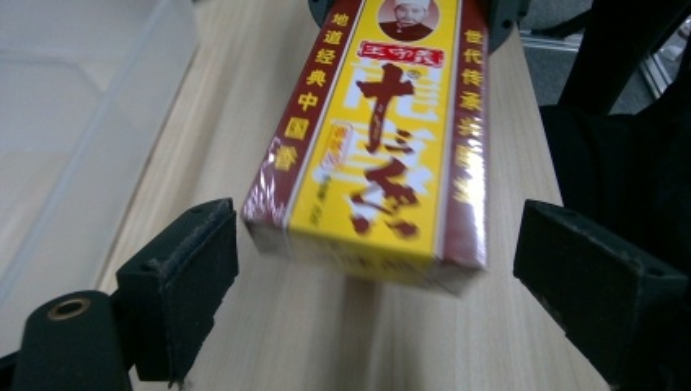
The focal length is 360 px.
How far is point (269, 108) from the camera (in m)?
0.209
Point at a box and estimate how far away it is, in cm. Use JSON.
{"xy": [365, 201], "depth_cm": 9.9}
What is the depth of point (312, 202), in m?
0.099
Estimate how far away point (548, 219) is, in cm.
8.2
